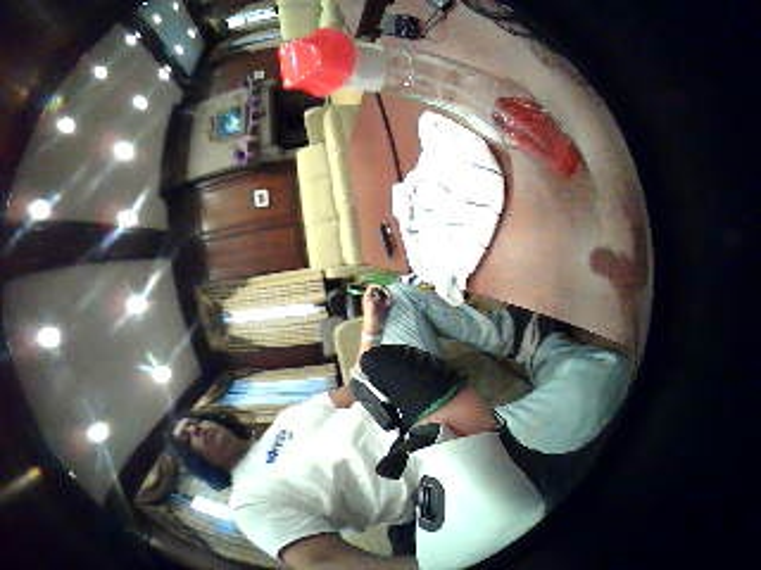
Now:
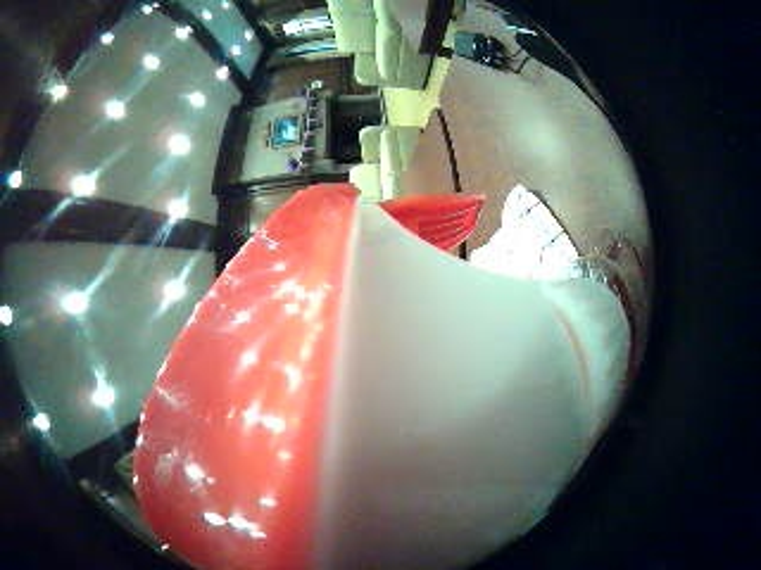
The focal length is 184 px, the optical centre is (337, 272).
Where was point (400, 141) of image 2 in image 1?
[343, 119]
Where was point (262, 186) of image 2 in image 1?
[210, 182]
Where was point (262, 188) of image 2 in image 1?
[210, 184]
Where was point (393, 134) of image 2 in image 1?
[336, 113]
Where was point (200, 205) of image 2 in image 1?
[150, 211]
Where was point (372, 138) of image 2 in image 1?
[316, 119]
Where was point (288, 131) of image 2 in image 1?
[232, 123]
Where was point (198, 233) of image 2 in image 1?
[152, 241]
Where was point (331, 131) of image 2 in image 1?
[275, 119]
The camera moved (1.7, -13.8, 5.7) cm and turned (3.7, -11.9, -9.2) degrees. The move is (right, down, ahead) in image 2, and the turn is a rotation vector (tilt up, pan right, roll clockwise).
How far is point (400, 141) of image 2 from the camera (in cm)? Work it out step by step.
In image 1: (343, 119)
Lens distortion: too large to triangulate
Estimated depth ≈ 148.5 cm
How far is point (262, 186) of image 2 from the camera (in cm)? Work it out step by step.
In image 1: (210, 182)
Lens distortion: too large to triangulate
Estimated depth ≈ 392.2 cm
